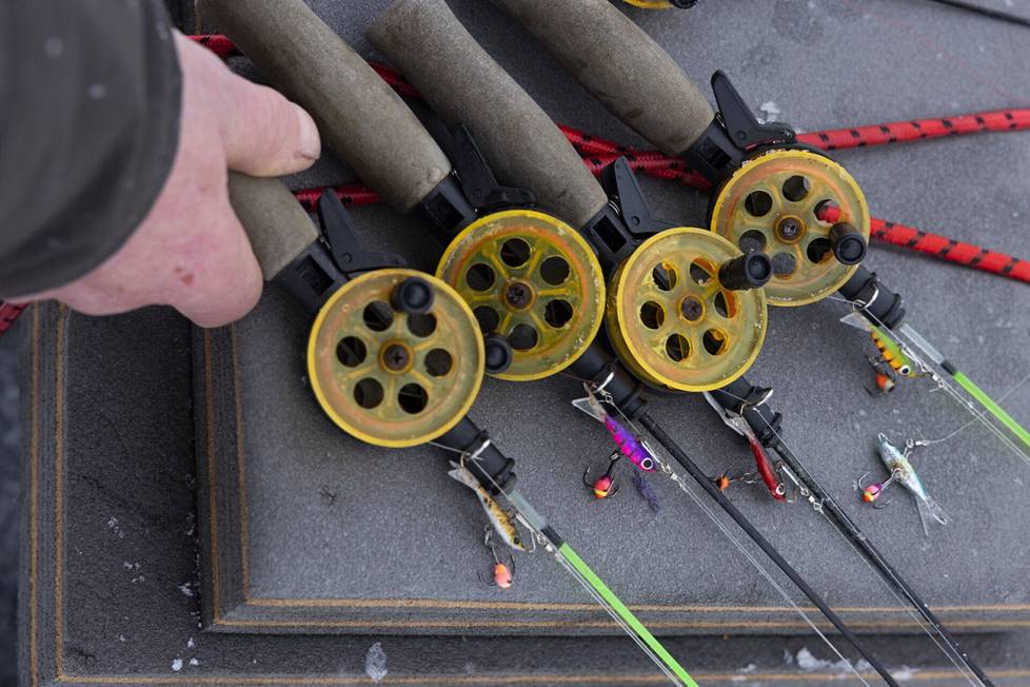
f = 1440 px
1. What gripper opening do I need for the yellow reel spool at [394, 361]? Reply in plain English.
To grasp the yellow reel spool at [394, 361], the gripper must open about 6.1 centimeters.
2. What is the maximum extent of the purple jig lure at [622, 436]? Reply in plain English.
At full length, the purple jig lure at [622, 436] measures close to 3.8 centimeters.
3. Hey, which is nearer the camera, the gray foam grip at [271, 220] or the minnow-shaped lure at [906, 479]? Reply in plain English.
Comparing the gray foam grip at [271, 220] with the minnow-shaped lure at [906, 479], the nearer to the camera is the gray foam grip.
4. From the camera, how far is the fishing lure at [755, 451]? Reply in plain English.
In camera coordinates, the fishing lure at [755, 451] has a depth of 55.6 centimeters.
